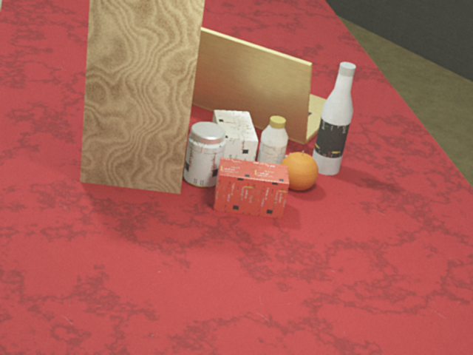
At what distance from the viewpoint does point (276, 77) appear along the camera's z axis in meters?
1.71

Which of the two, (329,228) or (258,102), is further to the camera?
(258,102)

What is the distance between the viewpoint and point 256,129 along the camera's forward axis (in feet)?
6.03

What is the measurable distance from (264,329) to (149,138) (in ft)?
1.42

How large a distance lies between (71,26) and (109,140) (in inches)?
31.39

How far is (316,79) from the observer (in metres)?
2.12

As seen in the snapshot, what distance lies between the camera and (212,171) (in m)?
1.57

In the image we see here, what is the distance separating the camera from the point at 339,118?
1639mm

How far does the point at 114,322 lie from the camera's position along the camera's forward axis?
4.033 feet

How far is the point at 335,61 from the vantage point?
2.25 m

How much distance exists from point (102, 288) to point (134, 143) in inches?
12.49

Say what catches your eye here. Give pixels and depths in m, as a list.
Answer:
- bottle (273, 142): 1.624 m
- jar (204, 154): 1.548 m

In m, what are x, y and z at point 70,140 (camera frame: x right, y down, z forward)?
(-0.335, -0.075, 1.677)

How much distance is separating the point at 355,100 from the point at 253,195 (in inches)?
25.14

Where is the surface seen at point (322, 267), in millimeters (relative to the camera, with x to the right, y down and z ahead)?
(148, 154, 1424)

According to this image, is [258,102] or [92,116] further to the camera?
[258,102]

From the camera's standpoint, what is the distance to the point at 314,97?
199.8 centimetres

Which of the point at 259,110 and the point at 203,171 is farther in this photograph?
the point at 259,110
